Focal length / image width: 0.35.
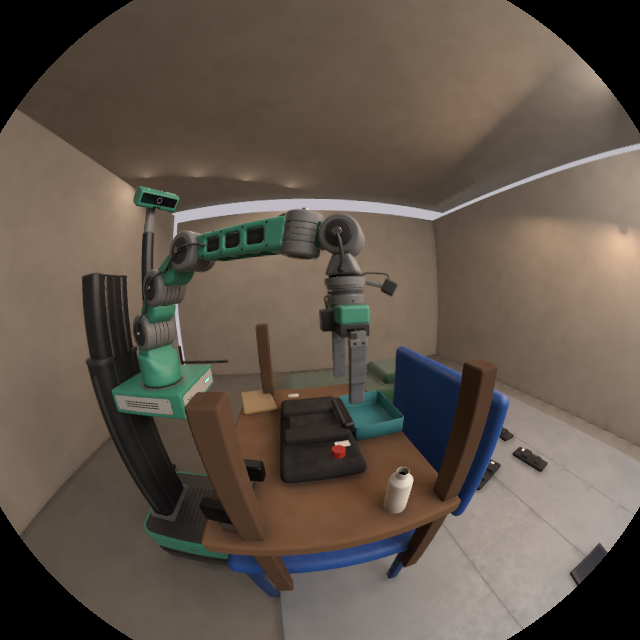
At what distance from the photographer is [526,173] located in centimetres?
145.2

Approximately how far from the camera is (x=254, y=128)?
4.484ft

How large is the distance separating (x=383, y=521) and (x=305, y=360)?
3036 millimetres

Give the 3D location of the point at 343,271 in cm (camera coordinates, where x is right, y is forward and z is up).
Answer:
(3.7, 34.6, 7.7)

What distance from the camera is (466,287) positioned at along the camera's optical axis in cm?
276.3

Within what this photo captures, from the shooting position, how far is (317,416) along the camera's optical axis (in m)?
0.604

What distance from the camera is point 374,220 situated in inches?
125.38

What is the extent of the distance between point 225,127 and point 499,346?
3763mm

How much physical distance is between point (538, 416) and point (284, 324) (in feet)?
10.896

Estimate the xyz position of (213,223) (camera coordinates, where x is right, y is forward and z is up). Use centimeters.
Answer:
(-157.7, 283.7, 142.9)

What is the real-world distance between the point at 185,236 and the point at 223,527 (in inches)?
23.50

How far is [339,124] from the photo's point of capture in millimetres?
1403

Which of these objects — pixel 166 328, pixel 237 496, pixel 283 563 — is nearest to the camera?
pixel 237 496

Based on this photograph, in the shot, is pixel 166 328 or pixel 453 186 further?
pixel 453 186

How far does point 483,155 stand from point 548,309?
5.785ft

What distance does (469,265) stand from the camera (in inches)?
103.98

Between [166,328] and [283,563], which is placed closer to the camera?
[283,563]

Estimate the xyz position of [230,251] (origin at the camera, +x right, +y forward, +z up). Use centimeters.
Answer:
(-17.8, 40.5, 13.6)

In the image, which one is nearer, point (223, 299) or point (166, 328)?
point (166, 328)

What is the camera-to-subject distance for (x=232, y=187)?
8.043 ft

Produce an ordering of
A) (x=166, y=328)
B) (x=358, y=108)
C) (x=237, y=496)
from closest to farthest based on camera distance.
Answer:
(x=237, y=496) < (x=166, y=328) < (x=358, y=108)

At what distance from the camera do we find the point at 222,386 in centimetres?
269.6

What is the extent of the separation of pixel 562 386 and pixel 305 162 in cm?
365.6
